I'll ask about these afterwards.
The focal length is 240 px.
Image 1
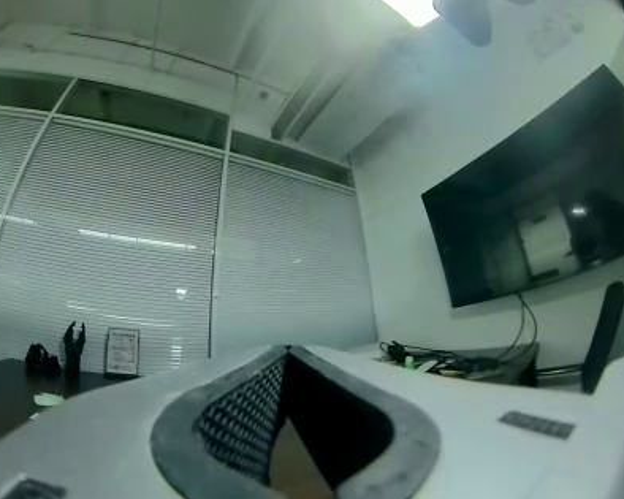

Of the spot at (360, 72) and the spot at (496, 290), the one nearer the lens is the spot at (496, 290).
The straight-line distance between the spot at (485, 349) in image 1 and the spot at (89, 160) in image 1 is 264.7 cm.
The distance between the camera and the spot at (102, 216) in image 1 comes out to 104.7 cm.
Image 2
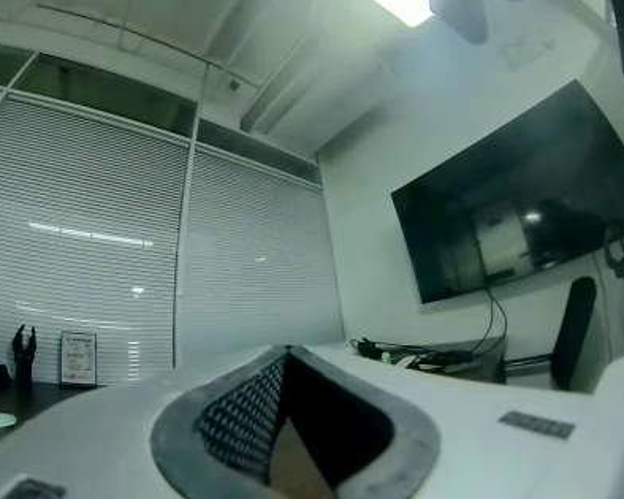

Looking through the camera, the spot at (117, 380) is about 83.2 cm away.
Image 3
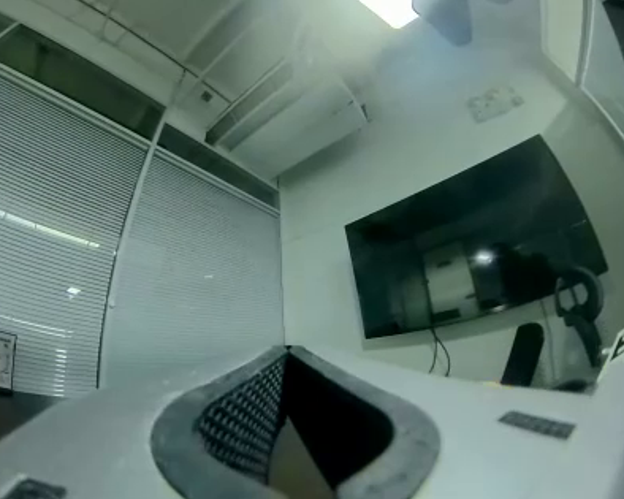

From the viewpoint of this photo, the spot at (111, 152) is 105.4 cm away.
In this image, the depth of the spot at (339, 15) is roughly 143.5 cm.
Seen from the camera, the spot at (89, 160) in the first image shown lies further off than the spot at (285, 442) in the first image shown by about 55.3 cm.
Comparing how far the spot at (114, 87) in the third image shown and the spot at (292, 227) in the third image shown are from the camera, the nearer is the spot at (114, 87) in the third image shown.
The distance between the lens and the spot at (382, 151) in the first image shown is 214.5 cm.
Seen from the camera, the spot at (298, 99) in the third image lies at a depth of 153.0 cm.
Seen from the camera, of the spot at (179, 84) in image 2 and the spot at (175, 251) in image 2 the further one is the spot at (179, 84) in image 2.
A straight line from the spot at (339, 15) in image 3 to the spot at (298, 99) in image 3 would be 89.0 cm long.
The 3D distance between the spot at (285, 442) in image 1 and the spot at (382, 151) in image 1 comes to 228.3 cm.
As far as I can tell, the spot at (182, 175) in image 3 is 146.9 cm from the camera.
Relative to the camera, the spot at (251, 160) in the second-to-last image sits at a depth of 174.4 cm.
